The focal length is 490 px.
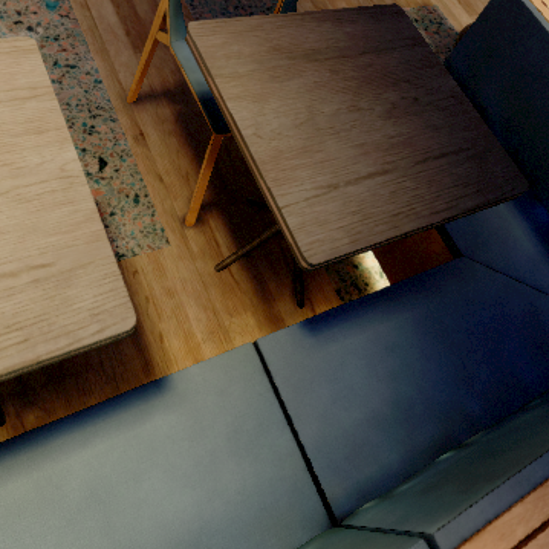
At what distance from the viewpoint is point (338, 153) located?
1.04m

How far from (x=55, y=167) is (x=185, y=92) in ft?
4.15

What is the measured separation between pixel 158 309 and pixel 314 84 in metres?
0.87

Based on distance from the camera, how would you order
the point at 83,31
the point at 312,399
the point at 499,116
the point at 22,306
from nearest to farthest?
the point at 22,306 < the point at 312,399 < the point at 499,116 < the point at 83,31

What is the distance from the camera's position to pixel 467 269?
144 cm

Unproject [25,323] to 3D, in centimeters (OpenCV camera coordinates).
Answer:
(-37, 7, 73)

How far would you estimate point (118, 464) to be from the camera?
994 mm

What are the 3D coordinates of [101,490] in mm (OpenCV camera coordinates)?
(-331, 408, 969)

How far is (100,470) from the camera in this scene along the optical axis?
3.22ft

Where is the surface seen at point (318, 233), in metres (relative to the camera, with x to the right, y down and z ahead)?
(0.08, -0.08, 0.94)

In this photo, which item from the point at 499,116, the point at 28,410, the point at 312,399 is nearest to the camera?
the point at 312,399

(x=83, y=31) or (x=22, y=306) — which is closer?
(x=22, y=306)

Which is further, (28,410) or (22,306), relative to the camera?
(28,410)

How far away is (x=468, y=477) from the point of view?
91 cm

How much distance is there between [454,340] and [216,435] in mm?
679

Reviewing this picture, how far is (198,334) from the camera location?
1.60m

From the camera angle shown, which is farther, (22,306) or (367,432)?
(367,432)

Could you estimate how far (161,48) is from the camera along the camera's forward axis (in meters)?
2.03

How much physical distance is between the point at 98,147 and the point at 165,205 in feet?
1.10

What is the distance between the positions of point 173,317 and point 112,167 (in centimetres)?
61

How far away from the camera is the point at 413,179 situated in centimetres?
107

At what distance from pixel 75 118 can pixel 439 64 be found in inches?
50.8

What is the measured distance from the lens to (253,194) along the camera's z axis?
1.87 metres
